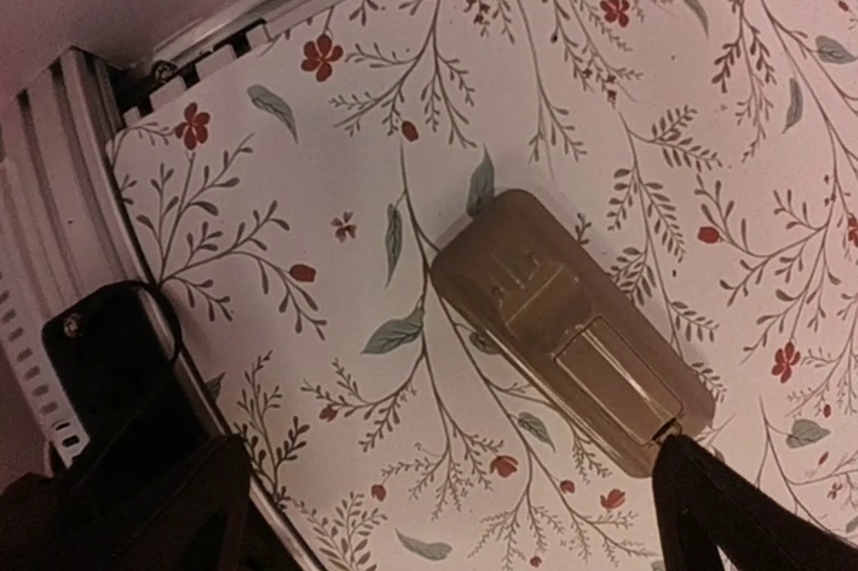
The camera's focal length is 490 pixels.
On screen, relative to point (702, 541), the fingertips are higher.
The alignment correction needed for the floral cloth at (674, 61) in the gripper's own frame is 93 mm to the right and 71 mm up.
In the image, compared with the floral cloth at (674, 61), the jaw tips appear lower.
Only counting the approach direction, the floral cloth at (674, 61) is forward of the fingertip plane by 133 mm.
